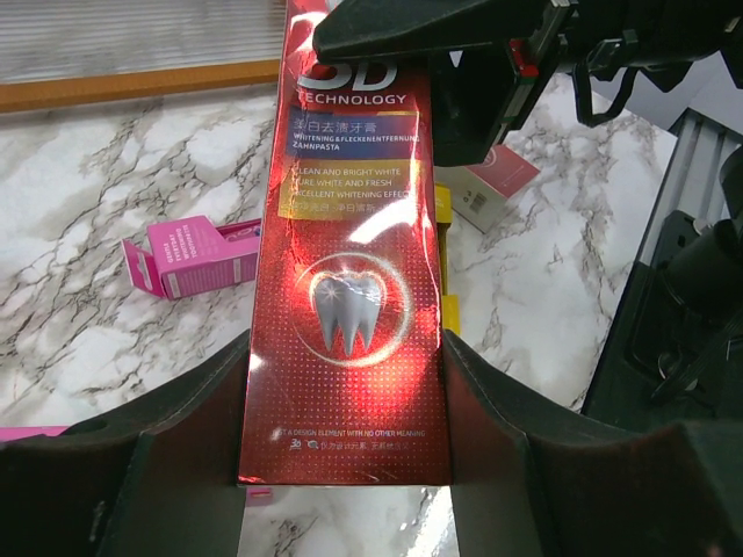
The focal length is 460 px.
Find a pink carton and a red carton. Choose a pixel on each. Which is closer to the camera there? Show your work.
Pink carton: at (197, 255), depth: about 26.5 cm
Red carton: at (346, 411), depth: about 11.9 cm
Comparison: 11.9 < 26.5
Closer to the camera: red carton
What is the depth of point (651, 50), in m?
0.211
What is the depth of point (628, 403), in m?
0.312
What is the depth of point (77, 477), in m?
0.049
